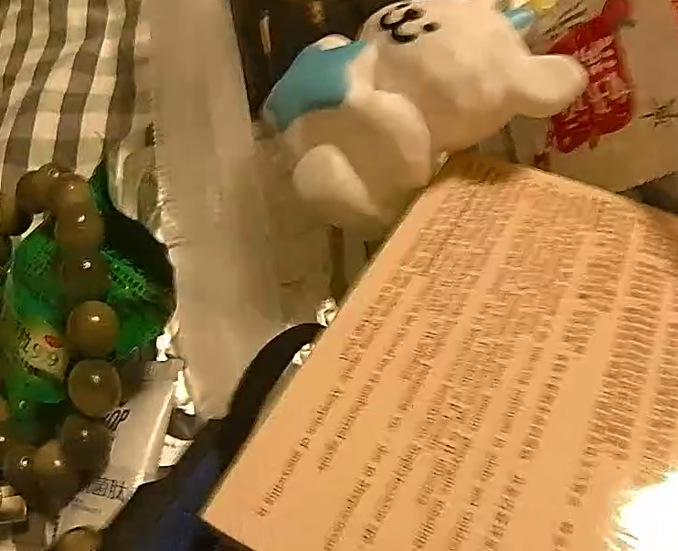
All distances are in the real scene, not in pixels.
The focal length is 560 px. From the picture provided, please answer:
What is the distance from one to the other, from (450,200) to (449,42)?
35 millimetres

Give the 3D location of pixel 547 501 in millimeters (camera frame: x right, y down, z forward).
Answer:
(29, 33, 72)

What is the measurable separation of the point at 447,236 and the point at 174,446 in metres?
0.077

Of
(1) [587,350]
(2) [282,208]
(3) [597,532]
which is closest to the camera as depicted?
(3) [597,532]

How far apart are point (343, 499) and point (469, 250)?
0.054m

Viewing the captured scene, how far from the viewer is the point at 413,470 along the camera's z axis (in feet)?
0.257

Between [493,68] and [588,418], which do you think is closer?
[588,418]

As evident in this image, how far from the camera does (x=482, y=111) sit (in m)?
0.112

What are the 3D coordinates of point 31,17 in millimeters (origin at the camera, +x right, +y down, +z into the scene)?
(-140, -107, 200)

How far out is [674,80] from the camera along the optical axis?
0.335ft

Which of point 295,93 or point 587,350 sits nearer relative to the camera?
point 587,350

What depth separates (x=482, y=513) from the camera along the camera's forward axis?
0.073 m

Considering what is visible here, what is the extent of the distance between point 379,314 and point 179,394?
0.191 feet

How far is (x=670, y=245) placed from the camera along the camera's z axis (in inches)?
4.02

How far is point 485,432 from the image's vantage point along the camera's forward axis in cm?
8.1

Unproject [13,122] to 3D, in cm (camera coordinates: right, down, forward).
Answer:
(-12.2, -5.3, 17.6)

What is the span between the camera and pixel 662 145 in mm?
106

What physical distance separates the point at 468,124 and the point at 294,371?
61mm

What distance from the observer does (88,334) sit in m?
0.111

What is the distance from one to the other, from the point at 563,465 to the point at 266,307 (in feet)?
0.270

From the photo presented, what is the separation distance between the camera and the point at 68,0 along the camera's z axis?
0.655 ft

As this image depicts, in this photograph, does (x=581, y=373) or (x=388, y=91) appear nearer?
(x=581, y=373)

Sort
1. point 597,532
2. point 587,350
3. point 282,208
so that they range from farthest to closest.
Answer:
point 282,208 → point 587,350 → point 597,532
